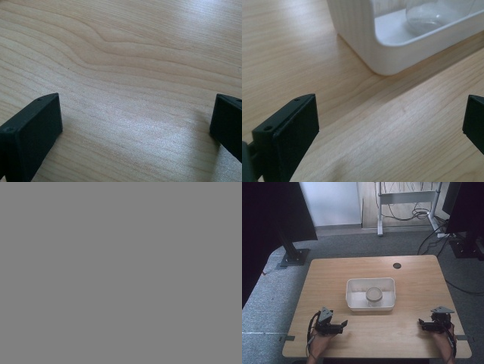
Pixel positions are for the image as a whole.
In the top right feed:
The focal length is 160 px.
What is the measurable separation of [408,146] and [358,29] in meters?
0.119

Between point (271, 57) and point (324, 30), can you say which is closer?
point (271, 57)

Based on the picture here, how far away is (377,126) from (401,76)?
0.068 metres

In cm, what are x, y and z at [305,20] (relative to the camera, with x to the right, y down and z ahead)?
(-9.1, -11.1, 26.7)

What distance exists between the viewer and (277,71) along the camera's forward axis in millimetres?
201

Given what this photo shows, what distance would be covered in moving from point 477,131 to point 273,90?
0.188m

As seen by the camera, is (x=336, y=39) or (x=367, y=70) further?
(x=336, y=39)

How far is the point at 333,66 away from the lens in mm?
203

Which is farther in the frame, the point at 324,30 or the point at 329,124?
the point at 324,30

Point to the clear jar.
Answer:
(435,15)

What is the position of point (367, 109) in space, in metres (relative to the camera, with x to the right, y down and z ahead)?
(0.004, 0.018, 0.165)

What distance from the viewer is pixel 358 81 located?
0.186 meters

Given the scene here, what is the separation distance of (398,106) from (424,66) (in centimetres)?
6.8

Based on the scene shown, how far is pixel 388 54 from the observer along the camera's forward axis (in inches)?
5.80

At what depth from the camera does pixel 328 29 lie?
251 mm

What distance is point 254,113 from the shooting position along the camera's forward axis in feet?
0.554

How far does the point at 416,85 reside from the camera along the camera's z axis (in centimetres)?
18.0

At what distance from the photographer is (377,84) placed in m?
0.183
